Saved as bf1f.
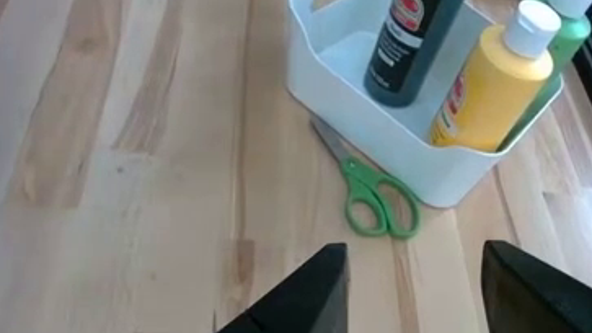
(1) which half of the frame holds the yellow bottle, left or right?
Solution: right
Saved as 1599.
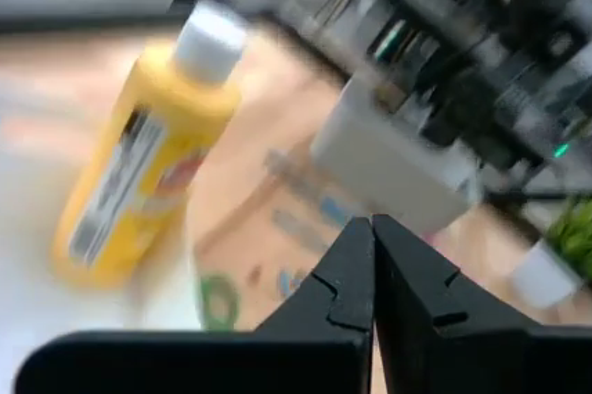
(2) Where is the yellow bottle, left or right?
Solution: left
